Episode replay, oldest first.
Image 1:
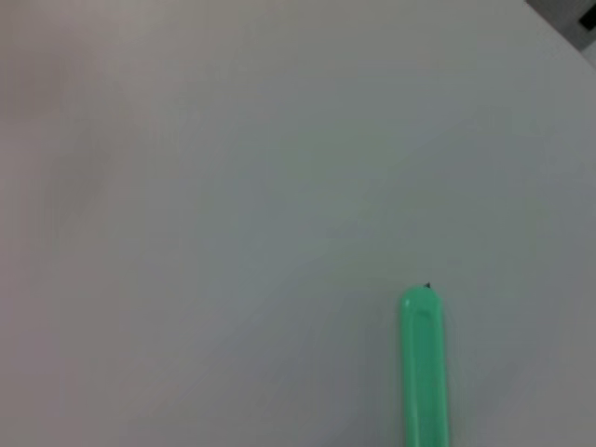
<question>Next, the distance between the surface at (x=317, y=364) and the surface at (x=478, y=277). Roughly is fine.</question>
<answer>~71 mm</answer>
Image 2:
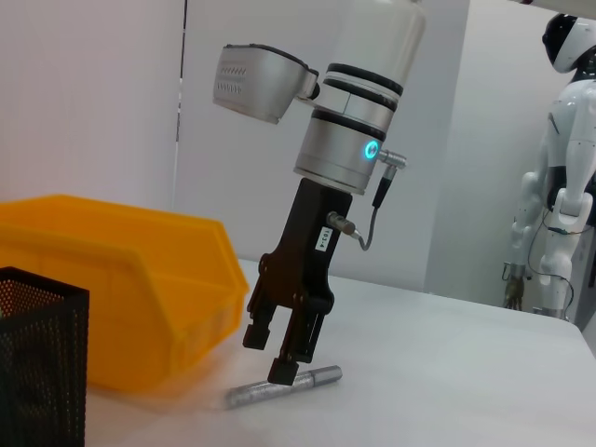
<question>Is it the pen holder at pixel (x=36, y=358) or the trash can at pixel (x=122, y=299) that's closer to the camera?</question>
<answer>The pen holder</answer>
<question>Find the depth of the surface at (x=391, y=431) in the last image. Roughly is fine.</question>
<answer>~429 mm</answer>
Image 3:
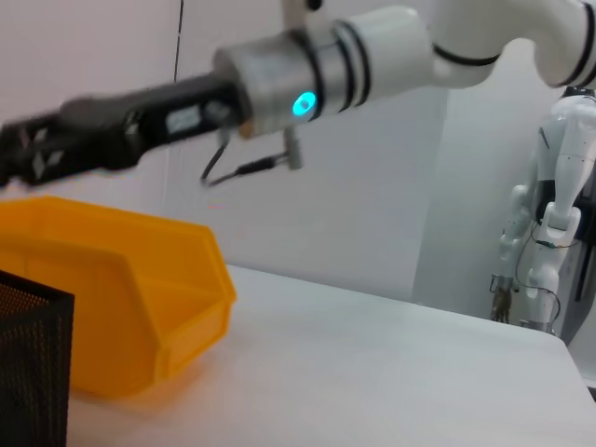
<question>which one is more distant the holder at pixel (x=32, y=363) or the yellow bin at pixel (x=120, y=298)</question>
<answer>The yellow bin</answer>
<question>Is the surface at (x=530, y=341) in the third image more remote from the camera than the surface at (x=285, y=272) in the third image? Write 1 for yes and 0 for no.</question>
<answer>0</answer>
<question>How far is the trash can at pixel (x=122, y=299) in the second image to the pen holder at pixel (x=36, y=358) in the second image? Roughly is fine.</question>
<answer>~108 mm</answer>
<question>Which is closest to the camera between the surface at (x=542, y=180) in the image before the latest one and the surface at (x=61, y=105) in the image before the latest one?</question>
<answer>The surface at (x=61, y=105) in the image before the latest one</answer>
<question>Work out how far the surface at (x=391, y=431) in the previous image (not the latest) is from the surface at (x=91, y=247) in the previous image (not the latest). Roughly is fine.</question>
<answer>~261 mm</answer>
